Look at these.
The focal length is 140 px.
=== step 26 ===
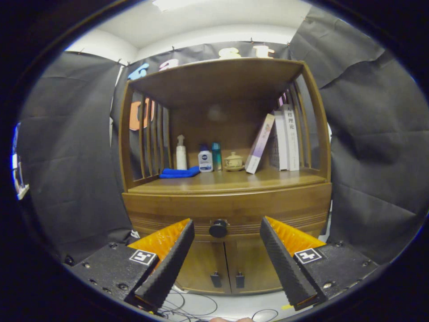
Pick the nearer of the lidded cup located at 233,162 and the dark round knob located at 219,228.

dark round knob

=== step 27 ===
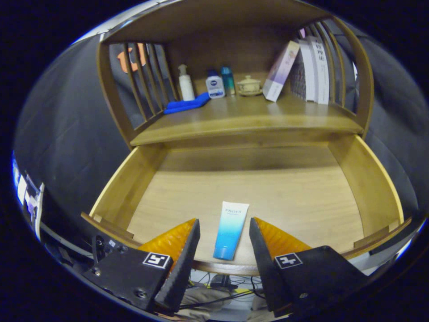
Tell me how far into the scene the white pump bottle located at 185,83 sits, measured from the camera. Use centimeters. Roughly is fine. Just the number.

46

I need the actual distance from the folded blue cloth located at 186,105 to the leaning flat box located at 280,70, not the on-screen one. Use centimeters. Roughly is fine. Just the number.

31

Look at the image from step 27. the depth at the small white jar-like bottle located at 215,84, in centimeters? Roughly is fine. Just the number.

45

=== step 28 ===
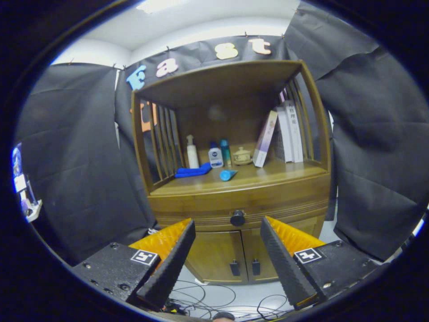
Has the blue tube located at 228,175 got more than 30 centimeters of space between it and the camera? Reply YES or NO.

YES

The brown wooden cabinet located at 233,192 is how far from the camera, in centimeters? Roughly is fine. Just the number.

35

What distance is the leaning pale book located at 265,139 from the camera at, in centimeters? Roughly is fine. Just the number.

50

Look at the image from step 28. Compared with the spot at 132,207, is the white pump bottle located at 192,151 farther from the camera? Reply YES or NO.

NO

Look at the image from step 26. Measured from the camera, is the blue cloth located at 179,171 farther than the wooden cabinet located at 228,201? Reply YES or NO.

YES

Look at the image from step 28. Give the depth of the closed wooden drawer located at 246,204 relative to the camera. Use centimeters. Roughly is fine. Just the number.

35

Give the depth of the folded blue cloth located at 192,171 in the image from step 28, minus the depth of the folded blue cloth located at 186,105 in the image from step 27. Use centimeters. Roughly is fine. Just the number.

16

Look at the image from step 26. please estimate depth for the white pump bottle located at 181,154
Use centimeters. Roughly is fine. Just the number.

64

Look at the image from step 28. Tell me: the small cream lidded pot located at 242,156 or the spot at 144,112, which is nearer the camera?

small cream lidded pot located at 242,156

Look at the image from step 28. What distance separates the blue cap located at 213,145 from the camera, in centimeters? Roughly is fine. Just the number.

67

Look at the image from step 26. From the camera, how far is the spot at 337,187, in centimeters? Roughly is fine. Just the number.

66

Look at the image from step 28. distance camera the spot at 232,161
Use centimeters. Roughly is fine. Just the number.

69

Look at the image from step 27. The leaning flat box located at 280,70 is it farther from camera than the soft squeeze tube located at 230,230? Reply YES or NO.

YES

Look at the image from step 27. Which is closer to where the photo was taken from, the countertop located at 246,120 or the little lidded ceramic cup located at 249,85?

countertop

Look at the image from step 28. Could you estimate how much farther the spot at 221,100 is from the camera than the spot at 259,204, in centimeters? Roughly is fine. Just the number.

31

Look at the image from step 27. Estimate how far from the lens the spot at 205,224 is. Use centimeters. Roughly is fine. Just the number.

23

